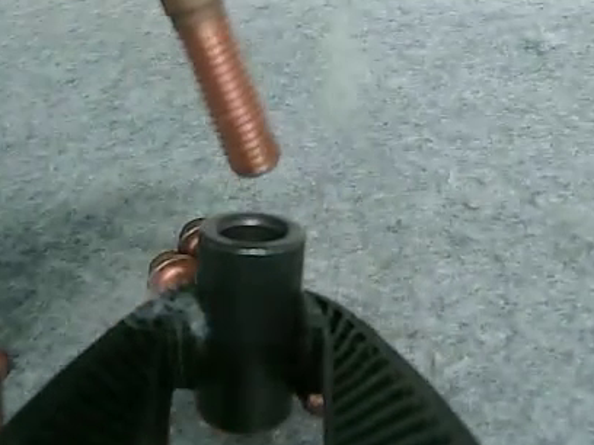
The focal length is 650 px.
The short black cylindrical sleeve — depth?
The distance from the camera to the short black cylindrical sleeve comes out to 10.5 centimetres.
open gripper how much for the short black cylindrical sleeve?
In reality, the short black cylindrical sleeve is 1.7 centimetres wide.
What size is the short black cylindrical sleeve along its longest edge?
Measured end to end, the short black cylindrical sleeve is approximately 3.8 centimetres.
